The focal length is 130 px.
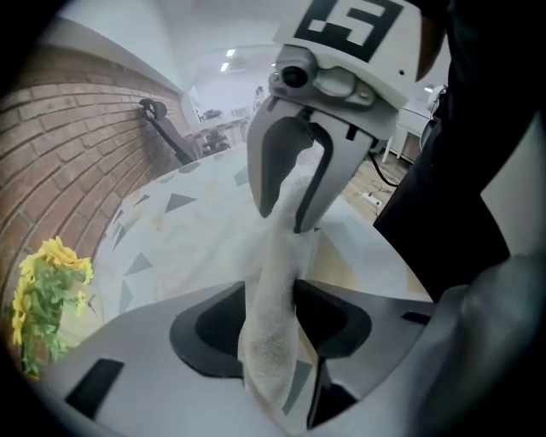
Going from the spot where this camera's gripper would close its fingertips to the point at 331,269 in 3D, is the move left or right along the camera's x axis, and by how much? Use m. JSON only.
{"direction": "right", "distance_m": 0.062}

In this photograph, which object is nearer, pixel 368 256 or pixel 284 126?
pixel 284 126

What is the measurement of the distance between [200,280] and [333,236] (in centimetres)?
17.9

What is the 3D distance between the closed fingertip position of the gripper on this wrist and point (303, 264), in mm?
27

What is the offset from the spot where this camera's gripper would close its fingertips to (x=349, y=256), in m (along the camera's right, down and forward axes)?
(0.089, -0.008, 0.028)

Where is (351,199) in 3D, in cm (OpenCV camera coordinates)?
(84.9, -20.7, 118.2)

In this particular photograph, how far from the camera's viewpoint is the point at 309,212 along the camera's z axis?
103mm

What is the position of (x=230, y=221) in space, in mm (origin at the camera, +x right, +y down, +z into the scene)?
(-61, 3, 198)

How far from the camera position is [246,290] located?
128 millimetres

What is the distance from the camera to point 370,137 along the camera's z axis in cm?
6.6

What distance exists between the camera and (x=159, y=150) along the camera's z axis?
729mm

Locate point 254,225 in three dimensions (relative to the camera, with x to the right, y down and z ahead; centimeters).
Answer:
(-2.1, 0.9, 18.6)

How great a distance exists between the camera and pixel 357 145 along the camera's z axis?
0.236 ft

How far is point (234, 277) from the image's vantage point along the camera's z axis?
0.14 m

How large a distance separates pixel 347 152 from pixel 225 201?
0.21 m

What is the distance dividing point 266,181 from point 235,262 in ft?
0.34

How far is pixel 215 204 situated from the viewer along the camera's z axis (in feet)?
0.76

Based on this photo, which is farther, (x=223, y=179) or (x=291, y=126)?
(x=223, y=179)

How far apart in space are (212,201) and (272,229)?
0.458 ft

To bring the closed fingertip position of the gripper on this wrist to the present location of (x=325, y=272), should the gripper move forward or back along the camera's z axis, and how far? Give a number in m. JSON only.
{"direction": "forward", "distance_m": 0.020}

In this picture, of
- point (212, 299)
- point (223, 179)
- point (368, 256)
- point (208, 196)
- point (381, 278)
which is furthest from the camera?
point (223, 179)

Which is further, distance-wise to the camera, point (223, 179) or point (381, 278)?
point (223, 179)

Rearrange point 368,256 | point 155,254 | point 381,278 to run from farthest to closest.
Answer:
point 155,254
point 368,256
point 381,278

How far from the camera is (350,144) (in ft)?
0.24

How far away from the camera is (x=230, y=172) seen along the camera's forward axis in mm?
306

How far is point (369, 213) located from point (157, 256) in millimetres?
1425

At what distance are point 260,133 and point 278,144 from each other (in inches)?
0.90
